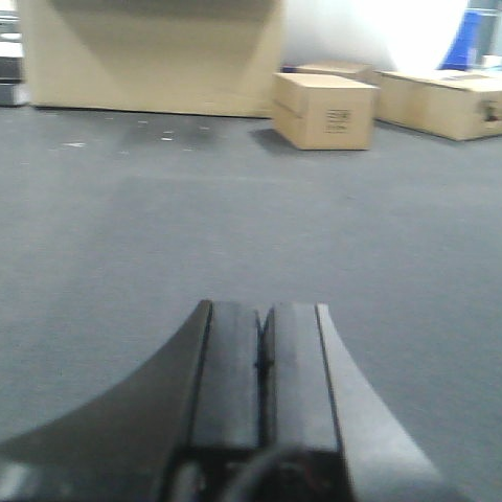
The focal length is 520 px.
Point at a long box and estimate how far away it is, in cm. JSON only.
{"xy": [178, 56], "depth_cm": 92.2}
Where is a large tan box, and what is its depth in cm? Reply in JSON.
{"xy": [320, 110], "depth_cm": 77.0}
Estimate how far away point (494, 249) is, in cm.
49.7
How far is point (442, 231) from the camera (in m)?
0.531
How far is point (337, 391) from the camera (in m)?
0.090
